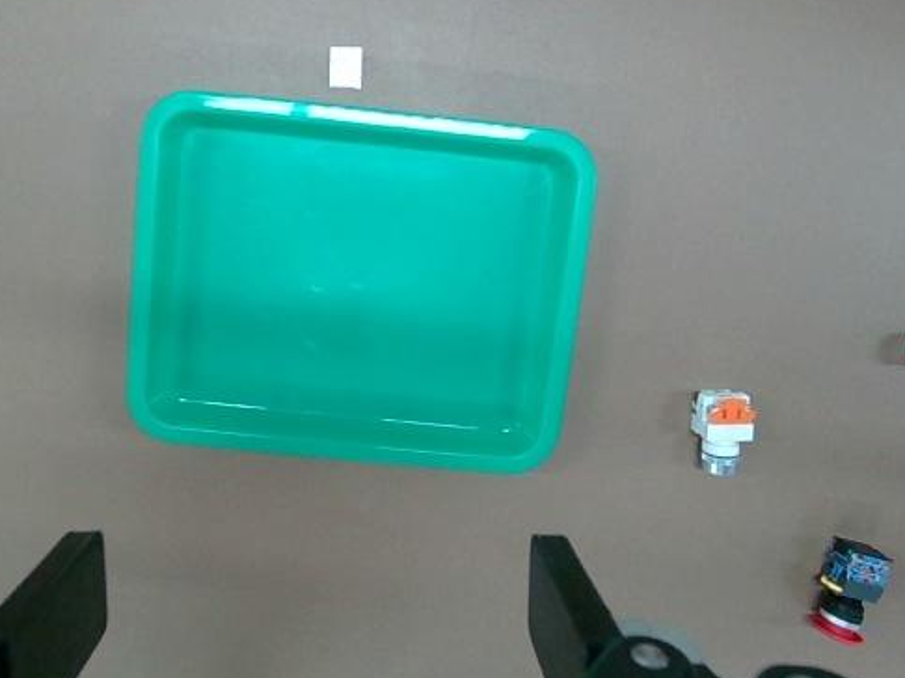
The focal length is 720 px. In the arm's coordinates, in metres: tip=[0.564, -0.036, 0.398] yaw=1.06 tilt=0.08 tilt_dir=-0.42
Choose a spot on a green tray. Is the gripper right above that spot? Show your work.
Green tray: pixel (356, 280)
Going straight down, the gripper lands at: (348, 269)
Offset right in the picture ≈ 0.006 m
Offset up in the picture ≈ -0.009 m
Picture right, in the arm's axes = (cos(yaw), sin(yaw)) = (cos(1.06), sin(1.06)) = (0.489, 0.872)
Picture up, in the arm's axes = (-sin(yaw), cos(yaw)) = (-0.872, 0.489)
Move = offset right * picture right + offset up * picture up = 0.006 * (0.489, 0.872) + (-0.009) * (-0.872, 0.489) = (0.011, 0.001) m
New position = tip + move = (0.564, -0.036) + (0.011, 0.001) = (0.575, -0.035) m
Length of the move = sqrt(0.011^2 + 0.001^2) = 0.011 m
Lined up (within 0.02 m)? 0.011 < 0.02, so yes
